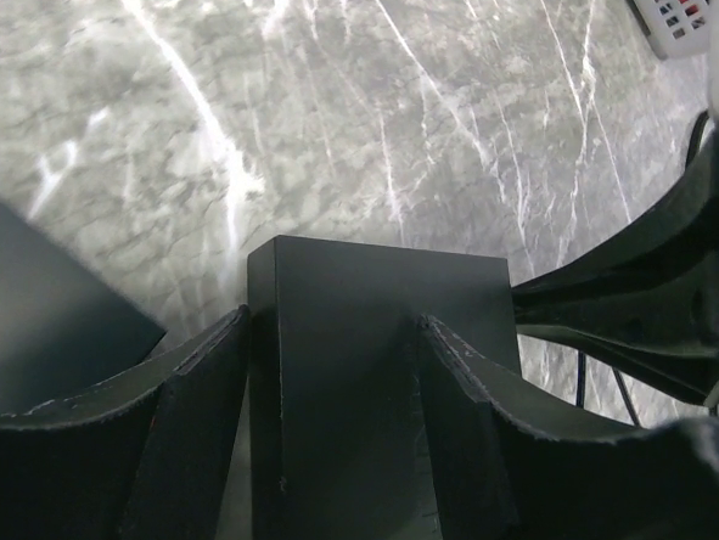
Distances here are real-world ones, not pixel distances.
Straight-line distance, pixel (129,157) to pixel (523,249): 18.0cm.
Along the camera's viewing axis, pixel (674,122) is 36.9cm out.
From the lens, pixel (355,499) is about 13.2cm away.
Measured in 3D, the distance from pixel (355,499) to pixel (674,122) is 38.5cm.
The direct distance between pixel (352,277) and pixel (343,15) works out to 12.8cm.
Of pixel (352,277) and pixel (523,249), the one sitting further away is pixel (523,249).
Looking at pixel (343,15) and pixel (129,157), the camera sits closer to pixel (129,157).
